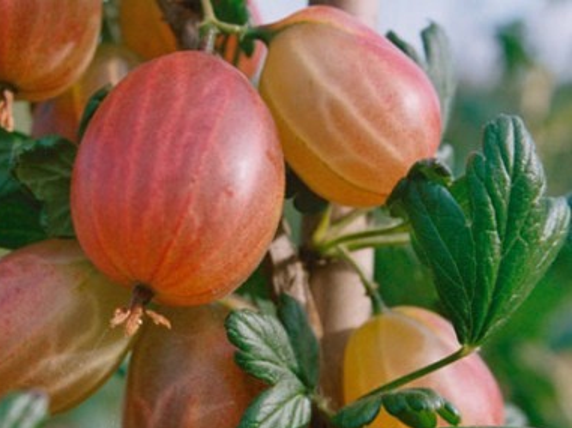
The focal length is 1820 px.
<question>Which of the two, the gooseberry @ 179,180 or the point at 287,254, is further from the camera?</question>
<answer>The point at 287,254.</answer>
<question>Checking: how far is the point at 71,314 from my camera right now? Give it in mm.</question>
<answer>205mm.</answer>
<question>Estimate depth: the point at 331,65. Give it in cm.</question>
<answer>20.1cm.</answer>
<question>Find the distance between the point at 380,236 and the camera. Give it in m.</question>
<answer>0.224m.</answer>
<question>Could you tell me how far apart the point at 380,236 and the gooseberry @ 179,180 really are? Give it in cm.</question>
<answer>4.5cm.</answer>
